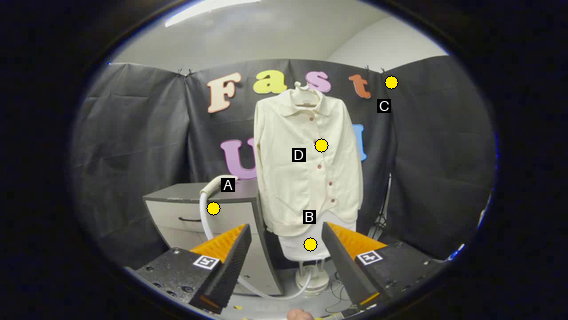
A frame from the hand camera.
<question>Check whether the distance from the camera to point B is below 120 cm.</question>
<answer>yes</answer>
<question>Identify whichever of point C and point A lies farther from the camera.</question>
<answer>point C</answer>
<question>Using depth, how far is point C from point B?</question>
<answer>149.0 cm</answer>
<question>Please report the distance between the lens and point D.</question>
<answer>53.6 cm</answer>
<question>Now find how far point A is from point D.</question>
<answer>47.4 cm</answer>
